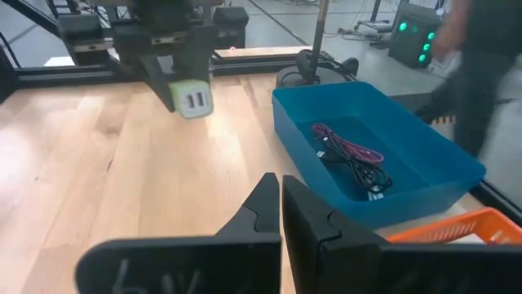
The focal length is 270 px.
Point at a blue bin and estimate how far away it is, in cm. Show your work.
Pixel: (434, 171)
Edge pixels: (275, 91), (443, 210)
Size in pixels = sqrt((443 - 275)^2 + (210 - 91)^2) = 206 px
Real size ≈ 29.1 cm
Distance = focal length * real size / size in pixels = 270 * 29.1 / 206 = 38.1 cm
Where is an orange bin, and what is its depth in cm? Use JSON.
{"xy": [484, 223], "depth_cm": 26.6}
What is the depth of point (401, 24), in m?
3.266
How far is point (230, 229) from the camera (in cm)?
6.2
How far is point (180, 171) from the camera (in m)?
0.376
